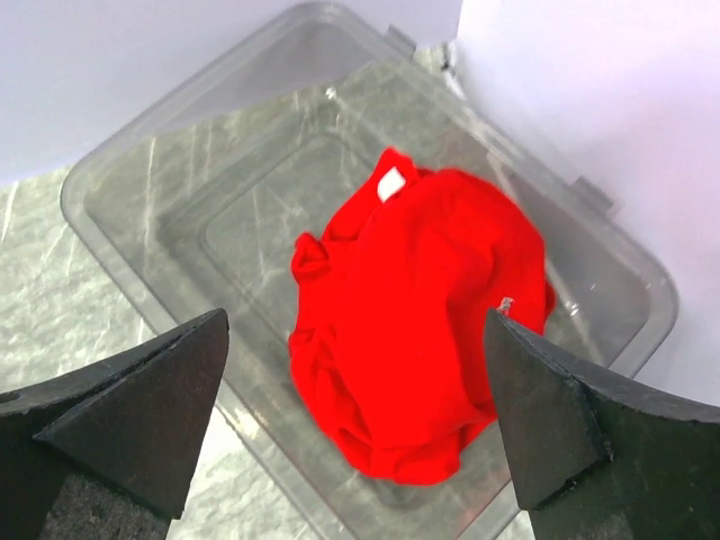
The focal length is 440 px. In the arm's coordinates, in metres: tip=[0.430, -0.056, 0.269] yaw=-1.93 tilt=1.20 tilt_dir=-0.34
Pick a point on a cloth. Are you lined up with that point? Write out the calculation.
Cloth: pixel (425, 250)
Where the gripper would land, going straight down: (374, 373)
Error right in the picture ≈ 0.040 m
Error up in the picture ≈ 0.091 m
Picture right, in the arm's axes = (cos(yaw), sin(yaw)) = (cos(-1.93), sin(-1.93)) = (-0.352, -0.936)
Picture up, in the arm's axes = (-sin(yaw), cos(yaw)) = (0.936, -0.352)
Move = error right * picture right + error up * picture up = 0.040 * (-0.352, -0.936) + 0.091 * (0.936, -0.352) = (0.071, -0.069) m
New position = tip + move = (0.430, -0.056) + (0.071, -0.069) = (0.501, -0.125) m
Length of the move = sqrt(0.071^2 + (-0.069)^2) = 0.099 m
Lined up (within 0.02 m)? 0.099 >= 0.02, so no
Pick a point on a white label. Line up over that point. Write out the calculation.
White label: pixel (390, 182)
Where the gripper would land, going straight down: (374, 373)
Error right in the picture ≈ 0.014 m
Error up in the picture ≈ 0.163 m
Picture right, in the arm's axes = (cos(yaw), sin(yaw)) = (cos(-1.93), sin(-1.93)) = (-0.352, -0.936)
Picture up, in the arm's axes = (-sin(yaw), cos(yaw)) = (0.936, -0.352)
Move = error right * picture right + error up * picture up = 0.014 * (-0.352, -0.936) + 0.163 * (0.936, -0.352) = (0.148, -0.070) m
New position = tip + move = (0.430, -0.056) + (0.148, -0.070) = (0.578, -0.126) m
Length of the move = sqrt(0.148^2 + (-0.070)^2) = 0.164 m
Lined up before moving (within 0.02 m)? 0.164 >= 0.02, so no
